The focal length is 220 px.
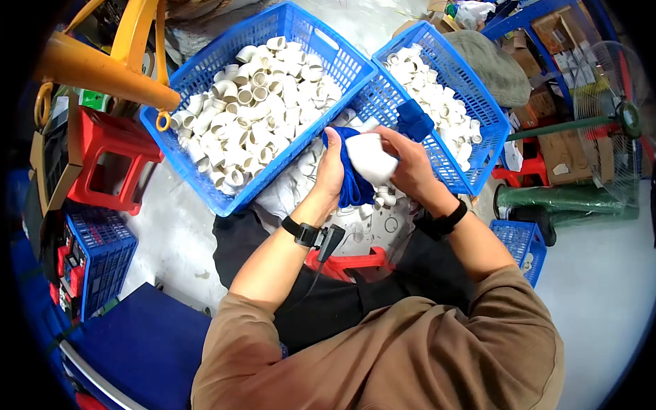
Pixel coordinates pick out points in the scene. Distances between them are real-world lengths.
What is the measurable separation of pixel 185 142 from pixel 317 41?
0.635 m

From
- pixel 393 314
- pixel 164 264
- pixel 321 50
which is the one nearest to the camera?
pixel 393 314

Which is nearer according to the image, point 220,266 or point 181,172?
point 220,266

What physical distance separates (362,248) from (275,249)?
2.651 feet

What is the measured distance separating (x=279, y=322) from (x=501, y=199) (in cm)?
179.0

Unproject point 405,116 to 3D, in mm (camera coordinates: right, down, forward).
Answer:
(263, -302, 662)

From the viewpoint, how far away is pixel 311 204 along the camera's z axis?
355mm

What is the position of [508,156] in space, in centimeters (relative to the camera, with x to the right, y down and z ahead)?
(122.2, -32.3, 106.3)

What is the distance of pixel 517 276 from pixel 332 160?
366 millimetres

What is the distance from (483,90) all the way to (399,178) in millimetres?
905

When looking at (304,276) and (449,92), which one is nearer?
(304,276)

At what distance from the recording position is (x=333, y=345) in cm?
29.7

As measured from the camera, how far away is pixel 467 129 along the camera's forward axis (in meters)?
0.943

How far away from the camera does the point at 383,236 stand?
110.9 cm

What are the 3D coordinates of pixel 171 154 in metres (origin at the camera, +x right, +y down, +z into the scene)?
(-0.468, -0.145, 0.508)

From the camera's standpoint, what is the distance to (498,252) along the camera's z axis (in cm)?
27.7

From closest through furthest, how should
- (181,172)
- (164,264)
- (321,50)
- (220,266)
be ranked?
(220,266), (181,172), (321,50), (164,264)

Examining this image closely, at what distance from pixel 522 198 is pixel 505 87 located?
0.961 m

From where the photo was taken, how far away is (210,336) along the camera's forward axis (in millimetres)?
245

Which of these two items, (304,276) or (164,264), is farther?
(164,264)

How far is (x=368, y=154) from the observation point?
0.321 meters

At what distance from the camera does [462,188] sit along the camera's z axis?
2.688 feet

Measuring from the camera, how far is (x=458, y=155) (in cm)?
80.6
